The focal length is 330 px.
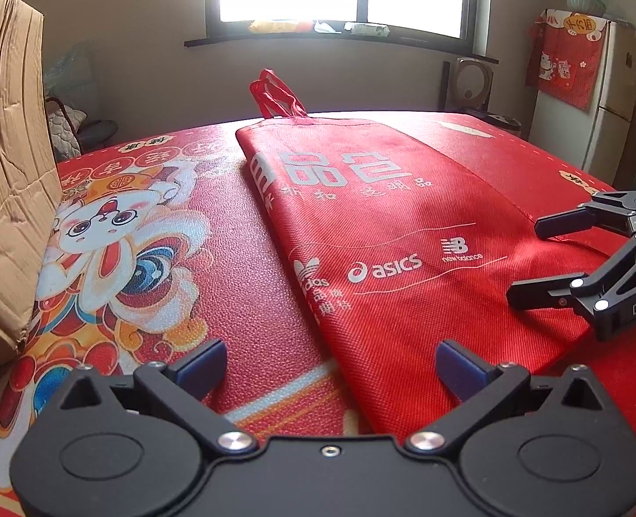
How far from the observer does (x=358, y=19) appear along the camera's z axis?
1.191 metres

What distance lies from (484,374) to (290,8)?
1.488 m

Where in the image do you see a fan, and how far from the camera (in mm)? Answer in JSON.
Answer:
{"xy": [474, 82], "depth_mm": 1356}

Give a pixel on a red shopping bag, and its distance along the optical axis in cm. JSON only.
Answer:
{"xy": [392, 227], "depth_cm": 22.5}

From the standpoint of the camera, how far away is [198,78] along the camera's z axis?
1.038 m

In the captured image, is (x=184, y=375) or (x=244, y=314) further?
(x=244, y=314)

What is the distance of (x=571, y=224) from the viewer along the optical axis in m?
0.211

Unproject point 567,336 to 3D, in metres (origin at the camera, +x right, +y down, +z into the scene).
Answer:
(0.141, 0.043, 0.144)

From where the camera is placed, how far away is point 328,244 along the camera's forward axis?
0.199 meters

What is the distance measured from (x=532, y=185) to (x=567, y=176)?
128mm

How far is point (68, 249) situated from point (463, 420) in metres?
0.305

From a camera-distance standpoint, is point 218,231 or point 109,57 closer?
point 218,231

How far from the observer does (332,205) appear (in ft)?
0.794

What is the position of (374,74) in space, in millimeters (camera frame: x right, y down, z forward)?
(239, -806, 1275)

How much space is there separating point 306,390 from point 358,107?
1409 millimetres

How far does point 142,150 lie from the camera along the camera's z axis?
437mm

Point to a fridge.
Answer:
(608, 86)

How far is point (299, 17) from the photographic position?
1.106 metres

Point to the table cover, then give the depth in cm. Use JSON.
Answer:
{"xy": [124, 245], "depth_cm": 23.2}

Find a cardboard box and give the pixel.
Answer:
(10,165)

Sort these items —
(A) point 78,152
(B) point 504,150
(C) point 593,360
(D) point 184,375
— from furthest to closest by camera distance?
(A) point 78,152 → (B) point 504,150 → (C) point 593,360 → (D) point 184,375

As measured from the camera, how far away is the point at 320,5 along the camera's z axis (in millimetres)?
1116
